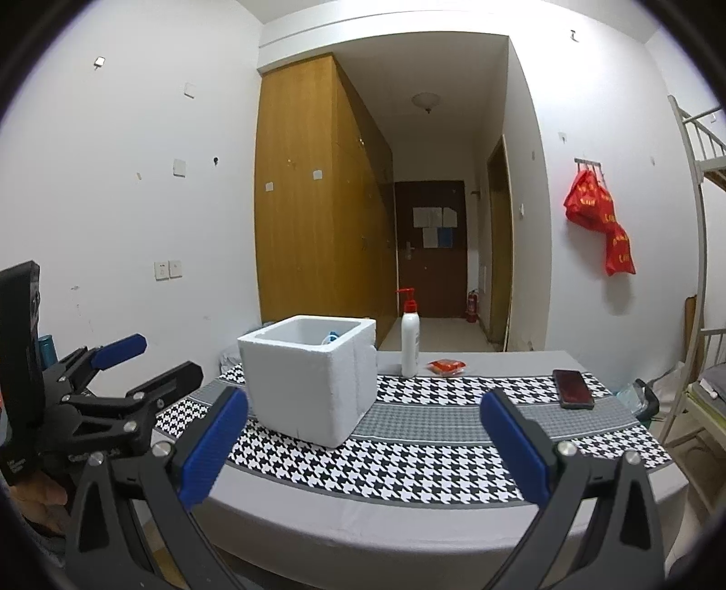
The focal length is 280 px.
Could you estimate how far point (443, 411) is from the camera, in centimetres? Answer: Around 47.1 cm
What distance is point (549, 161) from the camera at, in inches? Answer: Around 44.4 in
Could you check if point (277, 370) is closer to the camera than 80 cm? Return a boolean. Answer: True
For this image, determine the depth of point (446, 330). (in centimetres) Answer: Around 350.1 cm
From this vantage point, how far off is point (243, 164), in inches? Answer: Around 62.0 in
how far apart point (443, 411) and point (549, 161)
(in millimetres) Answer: Around 1499 mm
